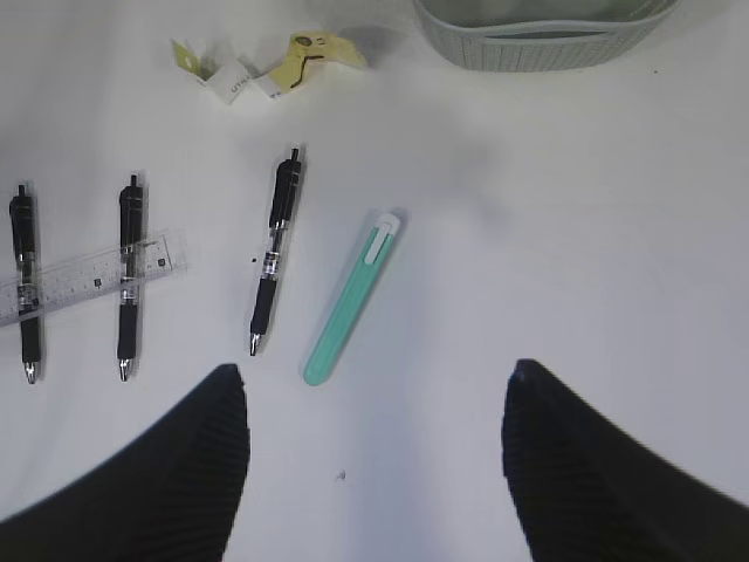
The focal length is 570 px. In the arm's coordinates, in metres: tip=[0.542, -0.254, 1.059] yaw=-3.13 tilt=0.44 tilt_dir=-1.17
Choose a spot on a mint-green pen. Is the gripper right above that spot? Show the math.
Mint-green pen: pixel (370, 262)
Spot straight below the gripper: (434, 287)
Offset right in the image ≈ -0.042 m
Offset up in the image ≈ 0.017 m
Image right, in the arm's axes = (cos(yaw), sin(yaw)) = (cos(-3.13), sin(-3.13)) = (-1.000, -0.012)
Image up, in the arm's axes = (-sin(yaw), cos(yaw)) = (0.012, -1.000)
Move = offset right · image right + offset up · image up = -0.042 · (-1.000, -0.012) + 0.017 · (0.012, -1.000) = (0.042, -0.016) m
Goal = tip + move = (0.542, -0.254) + (0.042, -0.016) = (0.584, -0.270) m
Length of the move = √(0.042² + (-0.016)²) = 0.045 m
Lined up (within 0.02 m)? 0.045 ≥ 0.02, so no
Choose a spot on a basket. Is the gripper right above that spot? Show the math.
Basket: pixel (497, 35)
Spot straight below the gripper: (434, 287)
Offset right in the image ≈ 0.038 m
Offset up in the image ≈ 0.137 m
Image right, in the arm's axes = (cos(yaw), sin(yaw)) = (cos(-3.13), sin(-3.13)) = (-1.000, -0.012)
Image up, in the arm's axes = (-sin(yaw), cos(yaw)) = (0.012, -1.000)
Move = offset right · image right + offset up · image up = 0.038 · (-1.000, -0.012) + 0.137 · (0.012, -1.000) = (-0.036, -0.137) m
Goal = tip + move = (0.542, -0.254) + (-0.036, -0.137) = (0.506, -0.391) m
Length of the move = √((-0.036)² + (-0.137)²) = 0.142 m
Lined up (within 0.02 m)? 0.142 ≥ 0.02, so no
